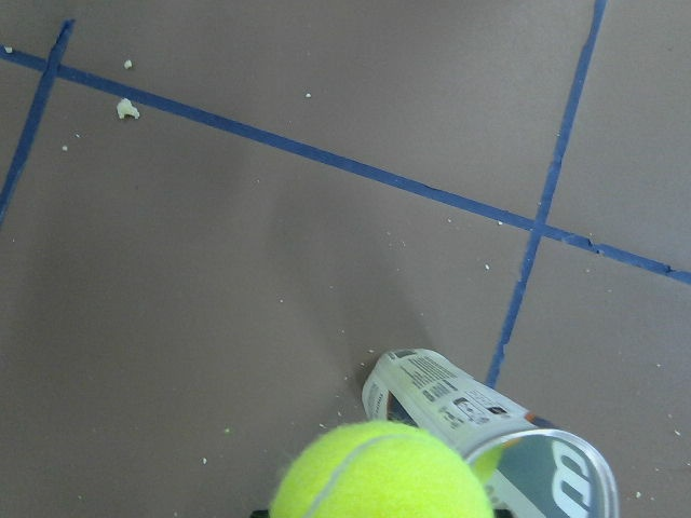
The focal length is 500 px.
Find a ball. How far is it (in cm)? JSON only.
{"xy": [379, 475], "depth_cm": 14.8}
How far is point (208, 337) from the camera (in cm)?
39.0
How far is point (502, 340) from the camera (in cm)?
41.9
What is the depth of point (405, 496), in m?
0.141
